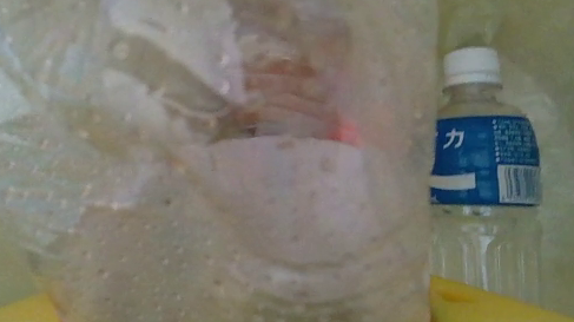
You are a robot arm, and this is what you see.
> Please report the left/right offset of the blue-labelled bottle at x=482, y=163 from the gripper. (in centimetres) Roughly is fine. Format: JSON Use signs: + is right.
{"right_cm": 11}
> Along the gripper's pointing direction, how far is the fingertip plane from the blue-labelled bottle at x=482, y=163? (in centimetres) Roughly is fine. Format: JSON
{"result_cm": 13}
